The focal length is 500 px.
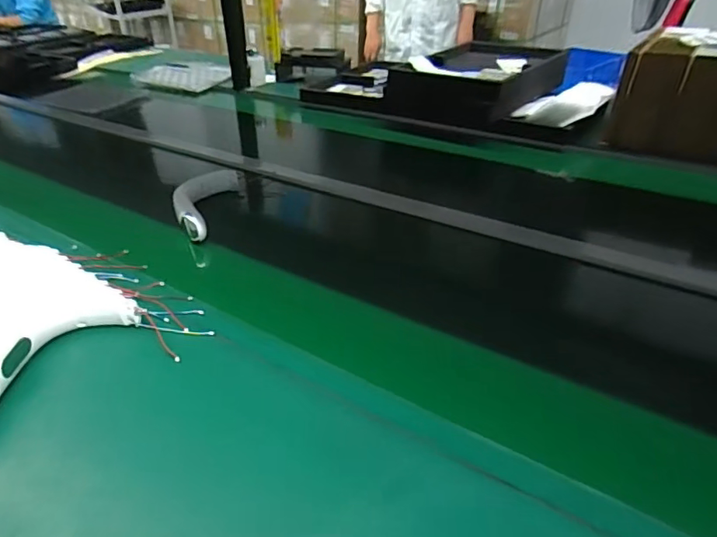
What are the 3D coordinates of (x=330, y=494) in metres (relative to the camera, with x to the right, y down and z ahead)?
(-0.027, 0.206, 0.435)

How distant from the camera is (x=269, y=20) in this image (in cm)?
186.7

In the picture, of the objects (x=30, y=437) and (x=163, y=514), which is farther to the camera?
(x=30, y=437)

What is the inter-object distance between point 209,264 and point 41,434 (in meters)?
0.42

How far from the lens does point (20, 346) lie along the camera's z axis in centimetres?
55.4

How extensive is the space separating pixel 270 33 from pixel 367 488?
180.6 cm

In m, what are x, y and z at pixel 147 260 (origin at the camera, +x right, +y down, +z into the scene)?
(-0.517, -0.014, 1.189)

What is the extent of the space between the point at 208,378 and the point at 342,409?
161 mm

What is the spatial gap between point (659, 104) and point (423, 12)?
1.62 metres

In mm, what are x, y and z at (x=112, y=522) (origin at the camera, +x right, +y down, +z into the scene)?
(-219, 225, 402)

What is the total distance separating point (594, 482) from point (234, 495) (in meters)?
0.45

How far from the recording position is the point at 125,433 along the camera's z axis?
1.606 ft

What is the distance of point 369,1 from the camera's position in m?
2.65

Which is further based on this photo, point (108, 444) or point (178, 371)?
point (178, 371)

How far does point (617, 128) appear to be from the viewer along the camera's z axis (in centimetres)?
117.0

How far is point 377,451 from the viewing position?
0.47 metres

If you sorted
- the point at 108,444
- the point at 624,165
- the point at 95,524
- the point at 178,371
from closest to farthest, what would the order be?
the point at 95,524
the point at 108,444
the point at 178,371
the point at 624,165

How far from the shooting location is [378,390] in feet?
1.79

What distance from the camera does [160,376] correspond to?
561 mm

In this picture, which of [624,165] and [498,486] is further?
[624,165]

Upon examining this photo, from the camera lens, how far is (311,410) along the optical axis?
0.51 metres

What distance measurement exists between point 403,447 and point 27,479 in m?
0.37

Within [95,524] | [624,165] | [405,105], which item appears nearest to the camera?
[95,524]
